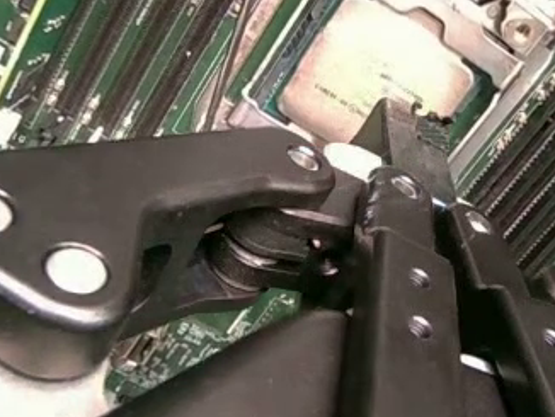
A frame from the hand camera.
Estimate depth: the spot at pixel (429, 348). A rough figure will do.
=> Around 8 cm.
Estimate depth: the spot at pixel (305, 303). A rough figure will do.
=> Around 12 cm.
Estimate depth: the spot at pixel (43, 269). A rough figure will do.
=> Around 7 cm.
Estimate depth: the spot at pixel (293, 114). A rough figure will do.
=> Around 18 cm.
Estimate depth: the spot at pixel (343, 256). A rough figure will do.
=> Around 12 cm.
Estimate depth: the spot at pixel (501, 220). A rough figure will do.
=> Around 20 cm.
